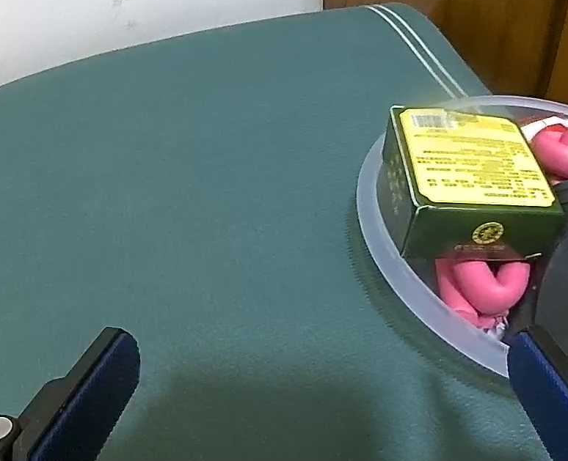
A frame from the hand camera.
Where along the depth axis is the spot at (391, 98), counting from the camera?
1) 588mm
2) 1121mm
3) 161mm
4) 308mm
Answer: 4
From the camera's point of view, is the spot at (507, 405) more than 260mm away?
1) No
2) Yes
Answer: 1
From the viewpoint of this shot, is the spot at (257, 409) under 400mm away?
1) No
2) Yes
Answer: 2
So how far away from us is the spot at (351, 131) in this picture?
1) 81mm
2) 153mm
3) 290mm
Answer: 3
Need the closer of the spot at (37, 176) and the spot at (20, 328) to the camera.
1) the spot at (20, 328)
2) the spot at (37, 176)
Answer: 1
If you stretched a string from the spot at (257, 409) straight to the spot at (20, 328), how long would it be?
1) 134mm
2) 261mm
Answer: 1
